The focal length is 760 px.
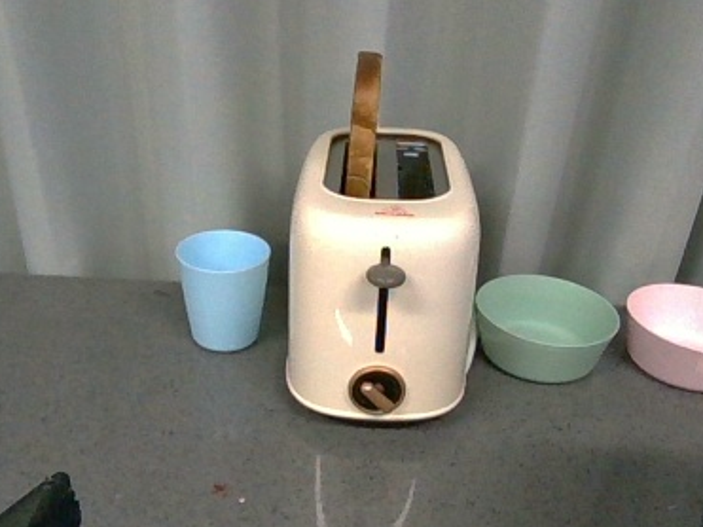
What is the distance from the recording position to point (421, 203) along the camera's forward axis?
508 millimetres

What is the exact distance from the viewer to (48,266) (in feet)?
2.44

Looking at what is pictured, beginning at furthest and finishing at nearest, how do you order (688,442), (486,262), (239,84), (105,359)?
(486,262)
(239,84)
(105,359)
(688,442)

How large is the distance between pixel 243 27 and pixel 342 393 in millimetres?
325

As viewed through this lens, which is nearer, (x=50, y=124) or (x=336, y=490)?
(x=336, y=490)

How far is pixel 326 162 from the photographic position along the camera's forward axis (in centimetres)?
58.8

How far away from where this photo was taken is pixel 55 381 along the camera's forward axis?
58.7cm

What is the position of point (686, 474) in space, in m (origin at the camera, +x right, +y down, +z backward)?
(0.236, 0.149, -0.527)

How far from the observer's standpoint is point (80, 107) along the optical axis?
2.267 ft

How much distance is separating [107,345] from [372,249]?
0.28m

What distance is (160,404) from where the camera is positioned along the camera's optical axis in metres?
0.57

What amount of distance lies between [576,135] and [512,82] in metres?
0.08

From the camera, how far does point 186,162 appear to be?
2.238ft

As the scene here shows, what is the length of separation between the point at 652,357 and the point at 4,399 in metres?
0.52

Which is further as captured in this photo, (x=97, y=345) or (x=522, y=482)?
(x=97, y=345)

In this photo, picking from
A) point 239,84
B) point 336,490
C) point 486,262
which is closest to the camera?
point 336,490

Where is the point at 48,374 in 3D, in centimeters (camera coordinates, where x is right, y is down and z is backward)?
(-24.5, 8.9, -59.5)

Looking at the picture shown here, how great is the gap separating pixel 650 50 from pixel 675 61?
0.02 metres

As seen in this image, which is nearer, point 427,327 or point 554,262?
point 427,327

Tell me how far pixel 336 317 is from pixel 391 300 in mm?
40

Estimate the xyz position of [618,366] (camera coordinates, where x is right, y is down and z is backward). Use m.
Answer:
(0.228, 0.089, -0.651)

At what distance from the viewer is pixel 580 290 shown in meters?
0.70

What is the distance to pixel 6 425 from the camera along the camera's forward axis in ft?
1.75
